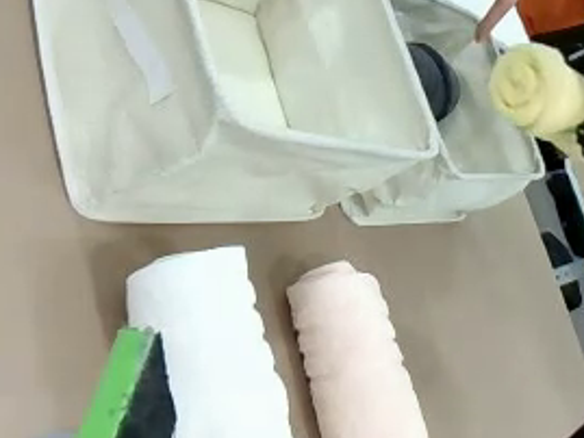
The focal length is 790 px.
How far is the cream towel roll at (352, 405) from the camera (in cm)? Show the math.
Physical span ~ 7.4 cm
Opposite edges: (317, 417), (413, 387)
Apparent span = sqrt((413 - 317)**2 + (417 - 387)**2) = 101 px
Depth = focal length * physical span / apparent span = 790 * 7.4 / 101 = 57.9 cm
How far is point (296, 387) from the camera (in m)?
0.567
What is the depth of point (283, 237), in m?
0.638
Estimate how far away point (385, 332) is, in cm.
57.9
